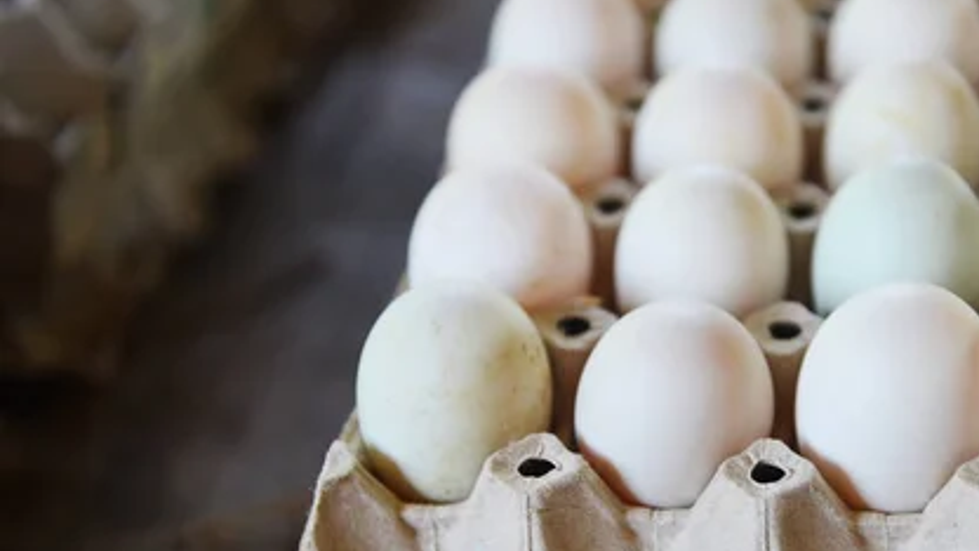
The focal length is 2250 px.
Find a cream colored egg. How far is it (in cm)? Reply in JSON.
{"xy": [897, 394], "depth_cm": 50.2}
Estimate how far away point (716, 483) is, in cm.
50.1
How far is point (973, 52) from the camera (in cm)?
65.7
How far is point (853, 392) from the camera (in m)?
0.51
